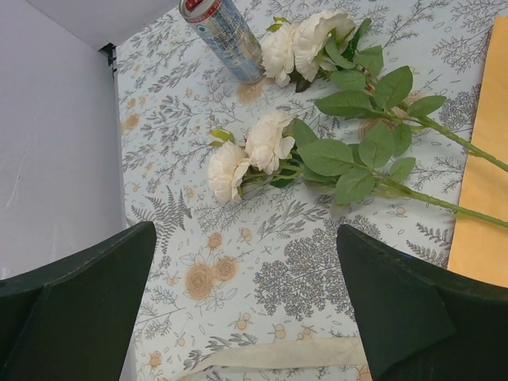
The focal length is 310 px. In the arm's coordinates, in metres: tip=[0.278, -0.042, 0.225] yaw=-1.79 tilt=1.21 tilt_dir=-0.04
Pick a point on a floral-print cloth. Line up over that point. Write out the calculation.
Floral-print cloth: at (246, 273)
Spot straight below the gripper: (329, 263)
Offset right in the picture ≈ -0.099 m
Offset up in the picture ≈ -0.010 m
Picture right, in the arm's axes = (cos(yaw), sin(yaw)) = (cos(-1.79), sin(-1.79)) = (-0.217, -0.976)
Picture up, in the arm's axes = (-sin(yaw), cos(yaw)) = (0.976, -0.217)
Move = offset right × picture right + offset up × picture up = -0.099 × (-0.217, -0.976) + (-0.010) × (0.976, -0.217) = (0.012, 0.099) m
Target = tip + move = (0.278, -0.042) + (0.012, 0.099) = (0.290, 0.057) m
Length of the move = √(0.012² + 0.099²) = 0.100 m
Already lined up (within 0.02 m)? 0.100 ≥ 0.02, so no
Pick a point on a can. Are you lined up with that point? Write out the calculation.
Can: at (217, 21)
Spot straight below the gripper: (329, 263)
Offset right in the picture ≈ -0.077 m
Offset up in the picture ≈ 0.243 m
Picture right, in the arm's axes = (cos(yaw), sin(yaw)) = (cos(-1.79), sin(-1.79)) = (-0.217, -0.976)
Picture up, in the arm's axes = (-sin(yaw), cos(yaw)) = (0.976, -0.217)
Move = offset right × picture right + offset up × picture up = -0.077 × (-0.217, -0.976) + 0.243 × (0.976, -0.217) = (0.254, 0.022) m
Target = tip + move = (0.278, -0.042) + (0.254, 0.022) = (0.532, -0.020) m
Length of the move = √(0.254² + 0.022²) = 0.255 m
Lined up (within 0.02 m)? 0.255 ≥ 0.02, so no
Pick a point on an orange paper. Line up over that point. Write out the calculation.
Orange paper: at (479, 254)
Spot straight below the gripper: (329, 263)
Offset right in the picture ≈ 0.133 m
Offset up in the picture ≈ 0.003 m
Picture right, in the arm's axes = (cos(yaw), sin(yaw)) = (cos(-1.79), sin(-1.79)) = (-0.217, -0.976)
Picture up, in the arm's axes = (-sin(yaw), cos(yaw)) = (0.976, -0.217)
Move = offset right × picture right + offset up × picture up = 0.133 × (-0.217, -0.976) + 0.003 × (0.976, -0.217) = (-0.026, -0.130) m
Target = tip + move = (0.278, -0.042) + (-0.026, -0.130) = (0.252, -0.172) m
Length of the move = √((-0.026)² + (-0.130)²) = 0.133 m
Already lined up (within 0.02 m)? 0.133 ≥ 0.02, so no
